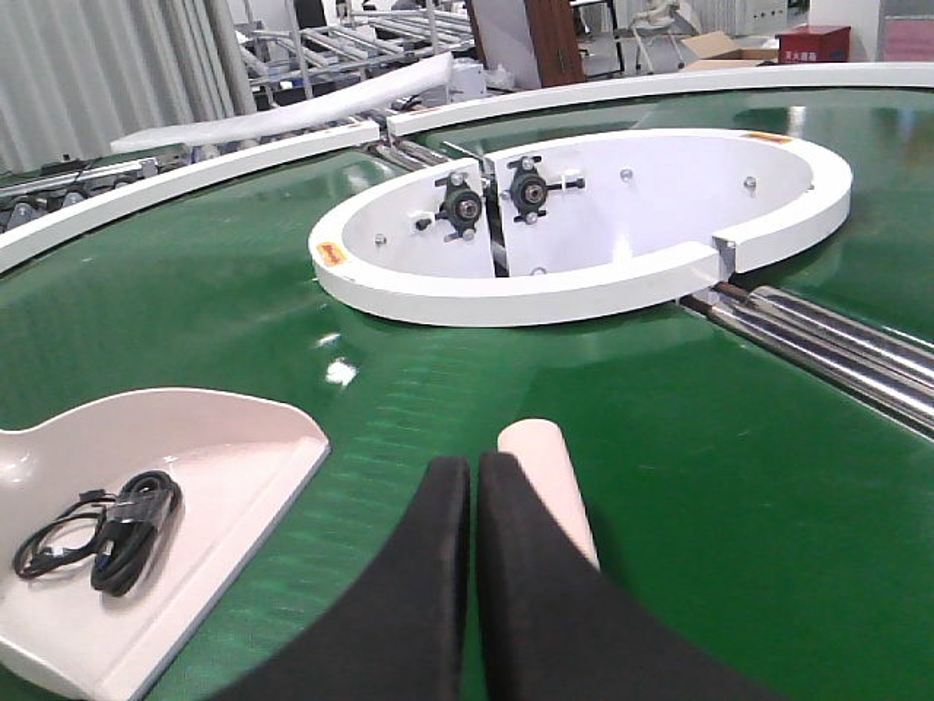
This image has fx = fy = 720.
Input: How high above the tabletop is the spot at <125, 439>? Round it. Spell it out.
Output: three centimetres
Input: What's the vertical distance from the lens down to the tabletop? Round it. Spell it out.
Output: thirty centimetres
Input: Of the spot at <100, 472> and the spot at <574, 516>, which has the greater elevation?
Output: the spot at <574, 516>
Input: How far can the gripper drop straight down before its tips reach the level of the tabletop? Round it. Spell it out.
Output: twenty-two centimetres
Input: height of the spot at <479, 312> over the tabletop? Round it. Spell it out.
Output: two centimetres
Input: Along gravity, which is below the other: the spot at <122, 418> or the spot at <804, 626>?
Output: the spot at <804, 626>
